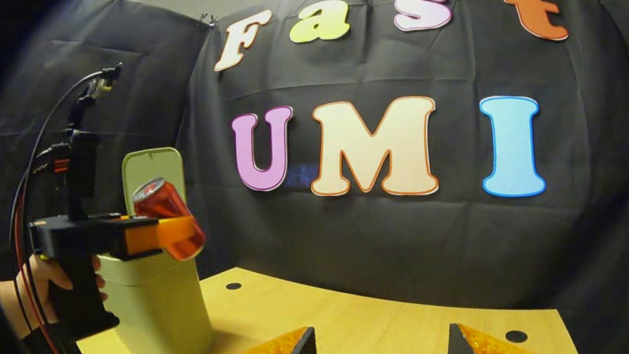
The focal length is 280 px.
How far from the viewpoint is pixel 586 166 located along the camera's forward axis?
430 mm

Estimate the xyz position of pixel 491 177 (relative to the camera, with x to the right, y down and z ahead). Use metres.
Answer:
(0.412, -0.015, 0.564)

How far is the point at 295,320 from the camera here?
60.3 cm

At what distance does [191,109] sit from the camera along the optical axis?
43.86 inches

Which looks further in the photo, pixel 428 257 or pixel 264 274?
pixel 264 274

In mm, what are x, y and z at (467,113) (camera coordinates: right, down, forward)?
(359, -195, 599)

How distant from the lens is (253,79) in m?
0.936

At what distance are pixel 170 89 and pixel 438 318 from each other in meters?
1.339

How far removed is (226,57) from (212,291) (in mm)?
986

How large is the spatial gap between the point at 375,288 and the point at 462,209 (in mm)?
358

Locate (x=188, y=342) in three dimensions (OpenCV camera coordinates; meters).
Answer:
(-0.269, 0.329, 0.402)

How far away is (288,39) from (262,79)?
186mm

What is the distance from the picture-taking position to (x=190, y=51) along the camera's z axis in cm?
106.2

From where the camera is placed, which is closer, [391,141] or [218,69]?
[391,141]

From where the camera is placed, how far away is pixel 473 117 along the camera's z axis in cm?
59.1

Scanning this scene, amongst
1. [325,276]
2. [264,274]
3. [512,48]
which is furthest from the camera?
[264,274]

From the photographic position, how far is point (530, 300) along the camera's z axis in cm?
49.1

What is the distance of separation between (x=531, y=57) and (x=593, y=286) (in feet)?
2.399

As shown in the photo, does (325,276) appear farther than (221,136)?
No

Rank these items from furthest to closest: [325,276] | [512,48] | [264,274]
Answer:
1. [264,274]
2. [325,276]
3. [512,48]

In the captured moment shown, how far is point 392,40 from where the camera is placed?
0.703 m

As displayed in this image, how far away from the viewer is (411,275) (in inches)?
26.15

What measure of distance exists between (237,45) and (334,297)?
1101mm
